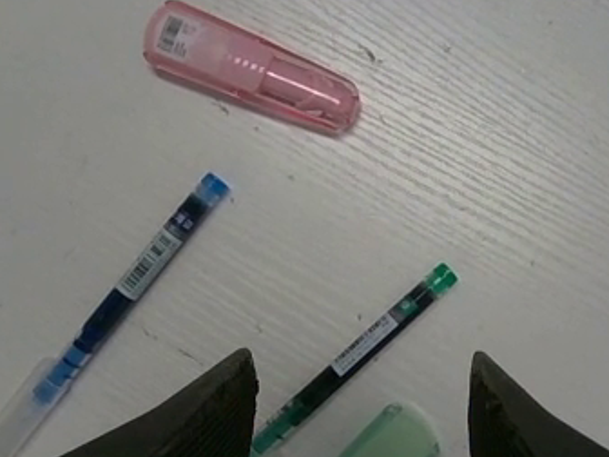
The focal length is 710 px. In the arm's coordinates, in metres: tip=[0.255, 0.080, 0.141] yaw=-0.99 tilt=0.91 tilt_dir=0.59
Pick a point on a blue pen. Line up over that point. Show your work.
Blue pen: pixel (53, 376)
Where the gripper would land: (379, 339)
Gap right in the image ~ -0.127 m
Gap up in the image ~ -0.015 m
Image right, in the arm's axes = (cos(yaw), sin(yaw)) = (cos(-0.99), sin(-0.99)) = (0.549, -0.836)
Image up, in the arm's axes = (-sin(yaw), cos(yaw)) = (0.836, 0.549)
Move = gap right * image right + gap up * image up = -0.127 * (0.549, -0.836) + (-0.015) * (0.836, 0.549) = (-0.082, 0.098) m
Target = tip + move = (0.255, 0.080) + (-0.082, 0.098) = (0.173, 0.178) m
Distance to move = sqrt((-0.082)**2 + 0.098**2) = 0.128 m
Lined up to begin with (within 0.02 m)? 0.128 >= 0.02, so no
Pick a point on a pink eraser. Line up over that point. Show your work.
Pink eraser: pixel (198, 49)
Where the gripper would land: (379, 339)
Gap right in the image ~ -0.069 m
Gap up in the image ~ 0.110 m
Image right, in the arm's axes = (cos(yaw), sin(yaw)) = (cos(-0.99), sin(-0.99)) = (0.549, -0.836)
Image up, in the arm's axes = (-sin(yaw), cos(yaw)) = (0.836, 0.549)
Move = gap right * image right + gap up * image up = -0.069 * (0.549, -0.836) + 0.110 * (0.836, 0.549) = (0.054, 0.118) m
Target = tip + move = (0.255, 0.080) + (0.054, 0.118) = (0.309, 0.198) m
Distance to move = sqrt(0.054**2 + 0.118**2) = 0.130 m
Lined up to begin with (within 0.02 m)? 0.130 >= 0.02, so no
